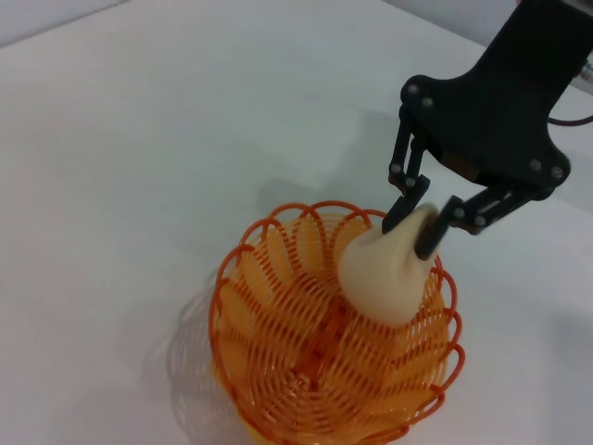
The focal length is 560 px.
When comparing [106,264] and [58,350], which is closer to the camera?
[58,350]

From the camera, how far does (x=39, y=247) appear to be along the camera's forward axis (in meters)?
0.34

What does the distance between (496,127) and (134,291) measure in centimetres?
21.9

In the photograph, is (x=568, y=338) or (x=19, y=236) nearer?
(x=19, y=236)

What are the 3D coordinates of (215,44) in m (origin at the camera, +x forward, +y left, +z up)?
(0.605, 0.080, 0.192)

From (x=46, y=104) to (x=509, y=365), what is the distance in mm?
391

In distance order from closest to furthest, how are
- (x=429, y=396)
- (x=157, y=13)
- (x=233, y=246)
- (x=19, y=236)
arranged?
1. (x=429, y=396)
2. (x=19, y=236)
3. (x=233, y=246)
4. (x=157, y=13)

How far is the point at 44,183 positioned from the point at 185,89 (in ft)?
0.60

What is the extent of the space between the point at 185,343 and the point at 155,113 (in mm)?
233

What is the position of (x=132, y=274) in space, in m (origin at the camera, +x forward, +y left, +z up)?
(0.345, 0.096, -0.030)

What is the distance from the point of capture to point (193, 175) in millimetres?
433

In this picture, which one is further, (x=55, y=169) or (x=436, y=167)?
(x=436, y=167)

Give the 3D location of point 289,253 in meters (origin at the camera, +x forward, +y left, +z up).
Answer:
(0.351, 0.000, -0.018)

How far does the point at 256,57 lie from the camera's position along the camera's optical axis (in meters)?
0.61

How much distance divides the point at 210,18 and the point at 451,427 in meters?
0.51

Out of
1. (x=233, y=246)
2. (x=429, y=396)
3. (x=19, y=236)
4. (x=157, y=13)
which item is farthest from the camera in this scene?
(x=157, y=13)

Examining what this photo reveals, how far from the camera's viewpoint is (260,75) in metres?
0.58

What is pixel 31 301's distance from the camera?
312mm

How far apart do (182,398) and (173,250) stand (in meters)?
0.11

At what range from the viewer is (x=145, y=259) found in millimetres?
358

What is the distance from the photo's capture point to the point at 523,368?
0.38 meters

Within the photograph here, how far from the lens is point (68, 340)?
0.30 m

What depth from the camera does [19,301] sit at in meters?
0.31
